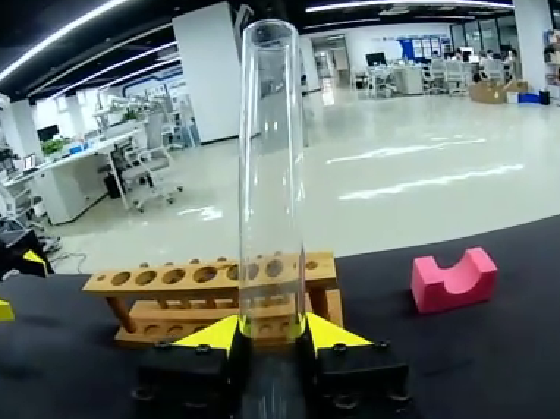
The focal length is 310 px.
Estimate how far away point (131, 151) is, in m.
3.140
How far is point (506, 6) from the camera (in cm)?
414.6
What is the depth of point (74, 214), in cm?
324.4
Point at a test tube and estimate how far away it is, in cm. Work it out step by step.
Position in the image: (273, 116)
Opposite edges: (239, 276), (302, 276)
Size in the image = 302 − 239 = 63 px
Actual size ≈ 2.0 cm
Distance from the camera = focal length × actual size ÷ size in the image = 310 × 2.0 ÷ 63 = 9.8 cm
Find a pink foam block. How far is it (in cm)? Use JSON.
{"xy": [465, 284], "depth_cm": 25.1}
